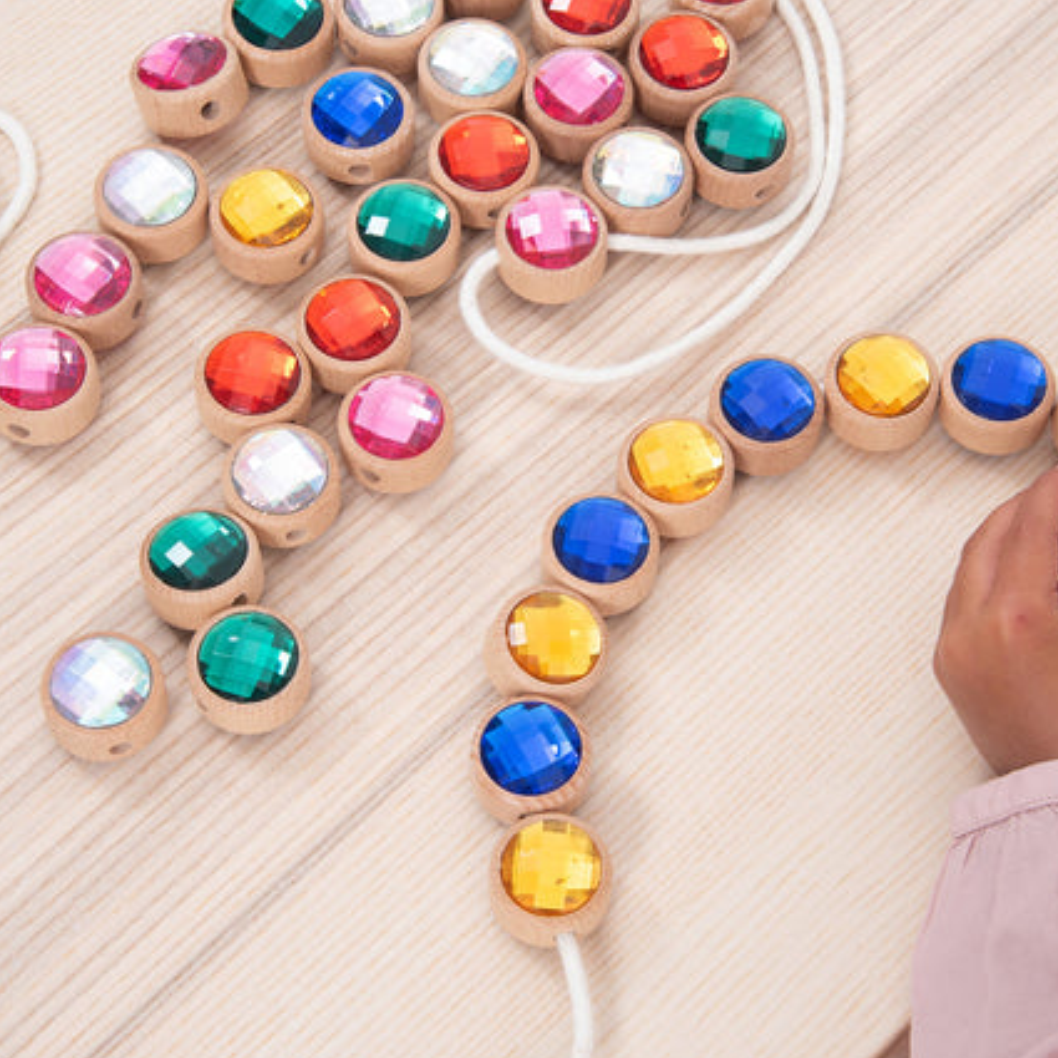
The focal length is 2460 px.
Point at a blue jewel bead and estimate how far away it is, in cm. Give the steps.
Pixel: (531, 748)
Edges: (481, 745), (581, 750)
Size in the image = √((581 − 481)² + (750 − 745)²) = 100 px
Physical size ≈ 2.5 cm
Depth = focal length × physical size / size in the image = 2460 × 2.5 / 100 = 61.5 cm
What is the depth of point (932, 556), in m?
0.666
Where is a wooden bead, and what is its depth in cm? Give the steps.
Pixel: (103, 695)
Edges: (85, 633), (123, 758)
Size in the image = √((123 − 85)² + (758 − 633)²) = 131 px
Physical size ≈ 3.3 cm
Depth = focal length × physical size / size in the image = 2460 × 3.3 / 131 = 62.0 cm
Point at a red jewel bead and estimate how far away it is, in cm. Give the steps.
Pixel: (352, 319)
Edges: (304, 317), (399, 319)
Size in the image = √((399 − 304)² + (319 − 317)²) = 95 px
Physical size ≈ 2.5 cm
Depth = focal length × physical size / size in the image = 2460 × 2.5 / 95 = 64.7 cm
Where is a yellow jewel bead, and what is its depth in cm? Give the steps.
Pixel: (884, 377)
Edges: (840, 369), (929, 382)
Size in the image = √((929 − 840)² + (382 − 369)²) = 90 px
Physical size ≈ 2.5 cm
Depth = focal length × physical size / size in the image = 2460 × 2.5 / 90 = 68.3 cm
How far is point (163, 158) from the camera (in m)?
0.675
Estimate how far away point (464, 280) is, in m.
0.683
